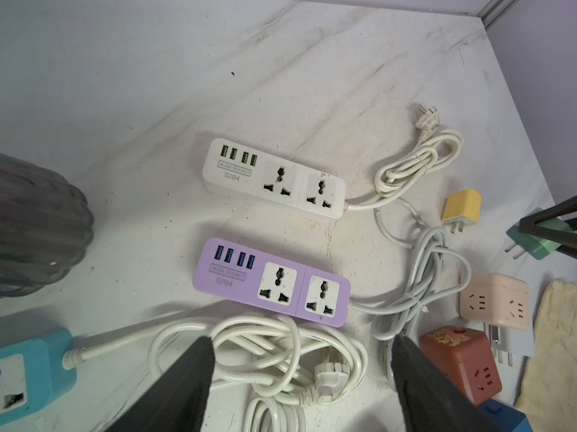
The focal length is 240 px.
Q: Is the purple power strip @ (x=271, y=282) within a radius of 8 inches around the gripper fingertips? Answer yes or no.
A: Yes.
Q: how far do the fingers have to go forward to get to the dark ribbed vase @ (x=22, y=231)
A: Close to 2.8 inches.
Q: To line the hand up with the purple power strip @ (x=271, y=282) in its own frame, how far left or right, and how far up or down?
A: It's 1.4 inches to the left and 3.1 inches down.
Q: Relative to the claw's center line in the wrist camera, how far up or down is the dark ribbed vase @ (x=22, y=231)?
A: Target offset 0.3 inches up.
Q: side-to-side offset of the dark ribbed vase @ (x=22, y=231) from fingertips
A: Best guess: 7.2 inches to the left.
